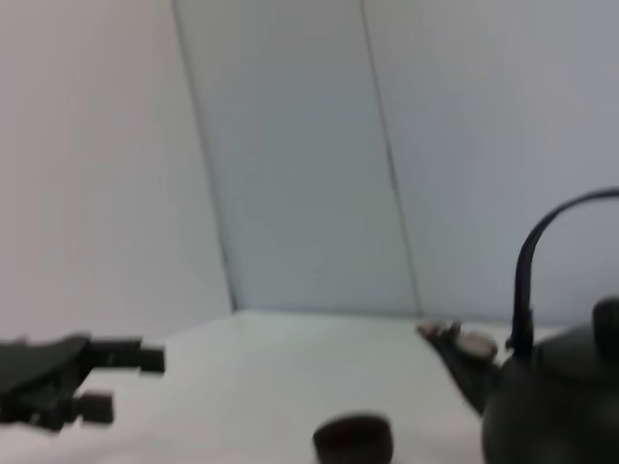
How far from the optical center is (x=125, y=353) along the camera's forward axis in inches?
17.87

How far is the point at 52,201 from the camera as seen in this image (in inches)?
31.03

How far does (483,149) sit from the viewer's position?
23.89 inches

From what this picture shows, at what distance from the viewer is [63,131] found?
0.800 meters

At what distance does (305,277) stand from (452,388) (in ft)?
1.284

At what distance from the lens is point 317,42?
734 millimetres

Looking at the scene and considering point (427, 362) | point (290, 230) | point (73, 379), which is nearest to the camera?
point (73, 379)

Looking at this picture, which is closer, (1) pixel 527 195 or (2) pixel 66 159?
(1) pixel 527 195

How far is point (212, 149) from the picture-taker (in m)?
0.944

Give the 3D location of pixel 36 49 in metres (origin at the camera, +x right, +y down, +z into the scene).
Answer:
(-0.368, -0.242, 0.777)

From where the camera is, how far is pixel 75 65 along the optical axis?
0.814m

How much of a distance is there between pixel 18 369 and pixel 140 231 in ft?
1.592

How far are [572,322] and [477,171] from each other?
0.177m

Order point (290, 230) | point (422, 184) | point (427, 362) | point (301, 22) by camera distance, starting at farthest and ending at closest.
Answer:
point (290, 230)
point (301, 22)
point (422, 184)
point (427, 362)

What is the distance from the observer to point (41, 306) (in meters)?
0.773

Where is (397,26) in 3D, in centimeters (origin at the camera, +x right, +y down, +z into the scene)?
(9.0, -22.7, 64.5)

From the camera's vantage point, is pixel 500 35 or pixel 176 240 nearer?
pixel 500 35

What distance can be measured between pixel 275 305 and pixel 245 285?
0.245ft

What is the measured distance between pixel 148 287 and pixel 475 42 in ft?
1.885

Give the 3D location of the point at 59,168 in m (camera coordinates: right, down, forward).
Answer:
(-0.345, -0.087, 0.795)

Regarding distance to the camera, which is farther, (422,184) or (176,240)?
(176,240)

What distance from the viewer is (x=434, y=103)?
63.5 cm

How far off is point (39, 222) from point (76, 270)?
0.081m
